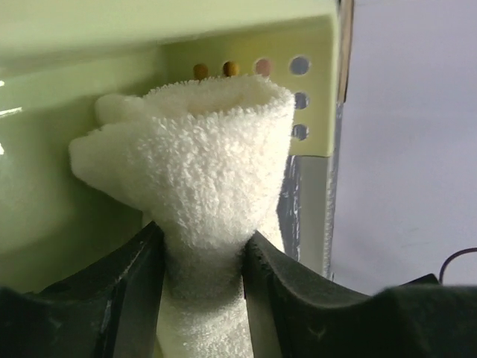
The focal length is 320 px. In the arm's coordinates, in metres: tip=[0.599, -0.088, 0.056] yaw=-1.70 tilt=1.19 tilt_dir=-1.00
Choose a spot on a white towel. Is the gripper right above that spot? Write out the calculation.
White towel: pixel (183, 156)
Going straight down, the gripper lands at: (149, 212)
Offset right in the picture ≈ -0.039 m (measured parallel to the ground, though from here the point appears right of the landing spot)
Offset up in the picture ≈ 0.037 m
Picture right, in the arm's axes = (cos(yaw), sin(yaw)) = (cos(-1.70), sin(-1.70)) = (-0.129, -0.992)
Picture up, in the arm's axes = (-sin(yaw), cos(yaw)) = (0.992, -0.129)
Move = offset right × picture right + offset up × picture up = -0.039 × (-0.129, -0.992) + 0.037 × (0.992, -0.129) = (0.042, 0.034) m
New position = tip + move = (0.599, -0.088) + (0.042, 0.034) = (0.641, -0.054) m
Length of the move = √(0.042² + 0.034²) = 0.054 m
Lined up (within 0.02 m)? 0.054 ≥ 0.02, so no
